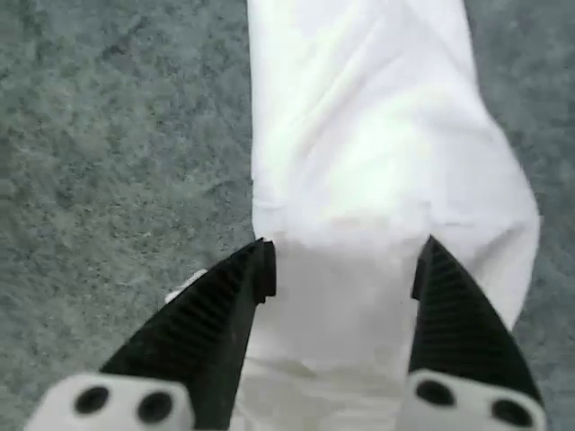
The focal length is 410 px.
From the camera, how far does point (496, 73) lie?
13.9 cm

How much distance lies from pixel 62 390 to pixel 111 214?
0.095 m

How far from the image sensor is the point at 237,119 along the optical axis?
148mm

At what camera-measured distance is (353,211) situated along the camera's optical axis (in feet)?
0.474

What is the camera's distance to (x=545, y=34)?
13.4cm

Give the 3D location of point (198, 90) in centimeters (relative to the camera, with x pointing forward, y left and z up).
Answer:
(14.4, 3.0, 4.2)

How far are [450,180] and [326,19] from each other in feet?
0.228

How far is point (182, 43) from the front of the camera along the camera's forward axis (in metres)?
0.138

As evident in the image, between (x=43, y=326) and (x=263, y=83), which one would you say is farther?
(x=43, y=326)

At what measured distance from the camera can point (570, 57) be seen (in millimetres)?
136

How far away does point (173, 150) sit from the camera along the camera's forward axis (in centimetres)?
15.2

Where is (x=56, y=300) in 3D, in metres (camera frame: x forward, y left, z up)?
(0.176, 0.097, -0.039)

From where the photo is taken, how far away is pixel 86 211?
0.528ft

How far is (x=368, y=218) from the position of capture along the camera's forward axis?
14.3cm

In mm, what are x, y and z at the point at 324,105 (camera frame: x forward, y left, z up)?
(142, -15, 36)

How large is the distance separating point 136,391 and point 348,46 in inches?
4.64

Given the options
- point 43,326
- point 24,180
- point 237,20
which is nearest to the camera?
point 237,20

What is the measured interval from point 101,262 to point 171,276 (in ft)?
0.094

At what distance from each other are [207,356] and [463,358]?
0.172ft

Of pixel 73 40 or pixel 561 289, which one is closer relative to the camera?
pixel 73 40

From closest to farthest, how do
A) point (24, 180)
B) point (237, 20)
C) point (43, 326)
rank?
point (237, 20)
point (24, 180)
point (43, 326)

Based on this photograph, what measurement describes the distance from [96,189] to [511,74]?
155 mm
